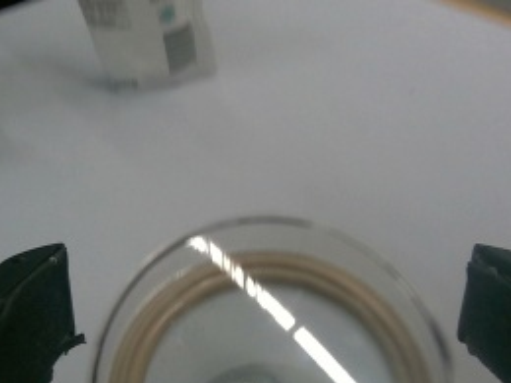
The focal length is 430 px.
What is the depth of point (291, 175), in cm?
26.7
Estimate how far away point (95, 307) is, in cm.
22.0
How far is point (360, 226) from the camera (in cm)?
24.0
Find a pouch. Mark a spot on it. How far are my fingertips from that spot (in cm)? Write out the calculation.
Where the fingertips would meet: at (261, 260), depth ≈ 11.2 cm
Pouch: at (148, 32), depth ≈ 29.3 cm
Ahead = object depth − fingertip depth = 29.3 − 11.2 = 18.1 cm
Right of the fingertips ≈ -6.3 cm
Down from the fingertips ≈ -14.6 cm
Distance = √(ahead² + right² + down²) = √(18.1² + (-6.3)² + (-14.6)²) = 24.1 cm
